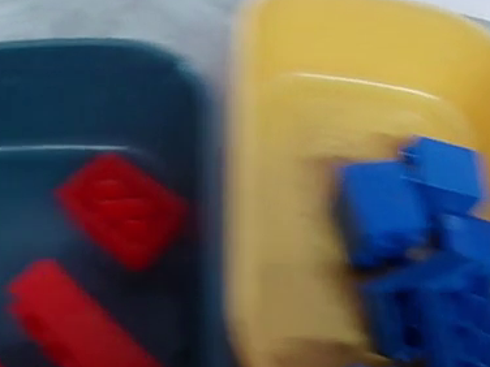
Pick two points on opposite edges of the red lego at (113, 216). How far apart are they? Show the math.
True span ≈ 3.8 cm
Edges: (94, 241), (147, 174)
Span in pixels = √((147 - 94)² + (241 - 174)²) = 85 px
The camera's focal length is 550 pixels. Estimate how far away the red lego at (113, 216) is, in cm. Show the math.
Depth = focal length · true span / span in pixels = 550 · 3.8 / 85 = 24.6 cm
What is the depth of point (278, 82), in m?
0.30
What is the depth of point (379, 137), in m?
0.30
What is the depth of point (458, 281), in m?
0.20
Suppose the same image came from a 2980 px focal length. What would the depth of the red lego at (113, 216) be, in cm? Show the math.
Depth = focal length · true span / span in pixels = 2980 · 3.8 / 85 = 133.2 cm
